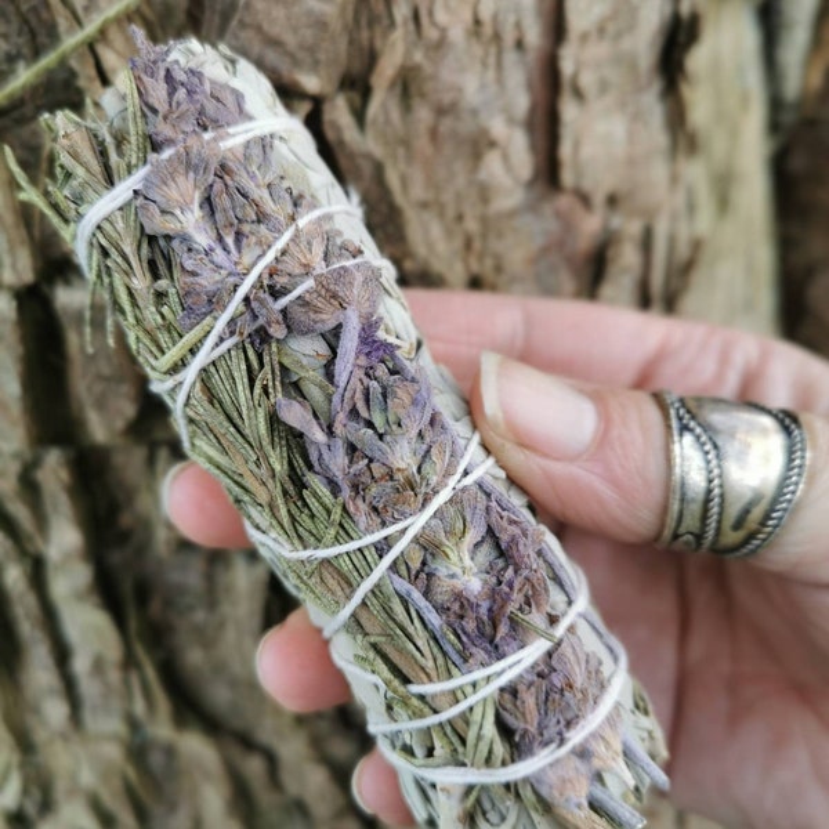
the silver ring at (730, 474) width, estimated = 2.1 cm.
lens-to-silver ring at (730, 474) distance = 17.3 cm.
